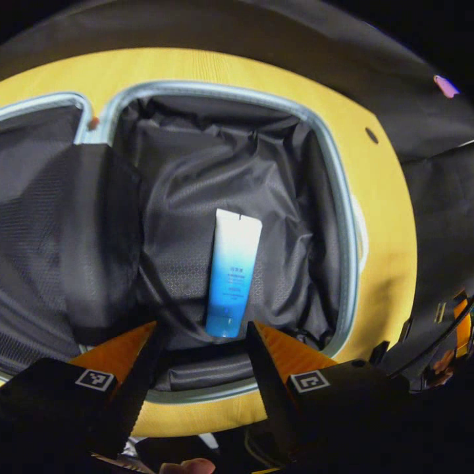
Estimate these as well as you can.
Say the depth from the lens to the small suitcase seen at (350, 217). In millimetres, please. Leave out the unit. 158
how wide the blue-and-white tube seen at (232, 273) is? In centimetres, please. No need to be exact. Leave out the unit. 4
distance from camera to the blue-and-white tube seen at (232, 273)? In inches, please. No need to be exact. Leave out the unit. 7
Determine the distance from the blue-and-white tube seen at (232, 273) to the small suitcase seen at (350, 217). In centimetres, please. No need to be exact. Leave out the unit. 12
